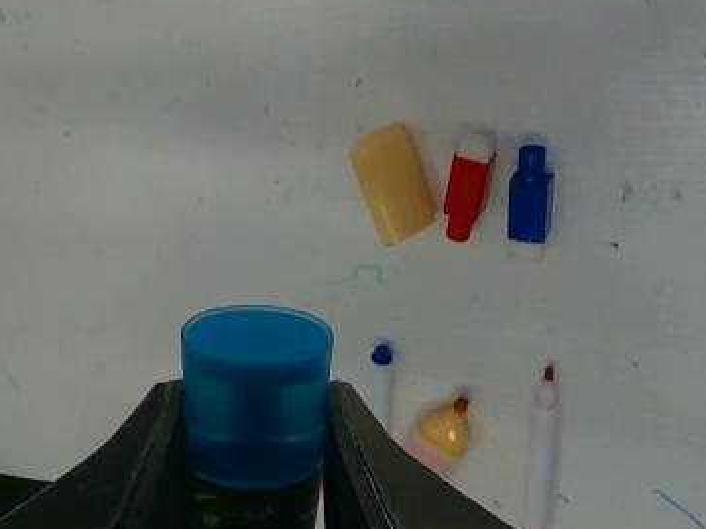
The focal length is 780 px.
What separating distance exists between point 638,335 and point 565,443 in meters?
0.060

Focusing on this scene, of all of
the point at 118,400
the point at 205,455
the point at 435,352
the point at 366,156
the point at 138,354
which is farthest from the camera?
the point at 118,400

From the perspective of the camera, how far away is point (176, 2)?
30.6cm

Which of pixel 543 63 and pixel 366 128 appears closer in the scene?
pixel 543 63

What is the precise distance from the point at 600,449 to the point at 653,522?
37 mm

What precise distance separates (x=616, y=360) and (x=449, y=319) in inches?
2.51

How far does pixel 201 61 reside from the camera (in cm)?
31.5

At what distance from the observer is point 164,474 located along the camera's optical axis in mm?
105

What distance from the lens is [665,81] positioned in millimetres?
248

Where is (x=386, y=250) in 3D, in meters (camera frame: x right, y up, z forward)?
(0.013, 0.006, 0.319)

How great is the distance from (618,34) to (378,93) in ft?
0.275

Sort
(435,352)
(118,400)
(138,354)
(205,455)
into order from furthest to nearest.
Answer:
(118,400), (138,354), (435,352), (205,455)

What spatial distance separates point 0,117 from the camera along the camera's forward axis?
38.1 centimetres

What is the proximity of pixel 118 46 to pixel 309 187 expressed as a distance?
106mm

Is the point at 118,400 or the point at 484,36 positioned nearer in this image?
the point at 484,36

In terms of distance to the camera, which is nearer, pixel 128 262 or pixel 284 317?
pixel 284 317

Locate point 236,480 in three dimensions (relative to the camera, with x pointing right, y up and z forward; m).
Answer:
(-0.020, -0.037, 0.131)

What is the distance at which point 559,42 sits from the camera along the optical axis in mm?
254

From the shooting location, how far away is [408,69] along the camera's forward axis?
279mm

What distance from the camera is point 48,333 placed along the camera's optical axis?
0.447m

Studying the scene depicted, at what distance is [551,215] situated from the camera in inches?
11.06

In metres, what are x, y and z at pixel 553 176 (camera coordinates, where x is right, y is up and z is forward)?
(0.068, 0.031, 0.274)
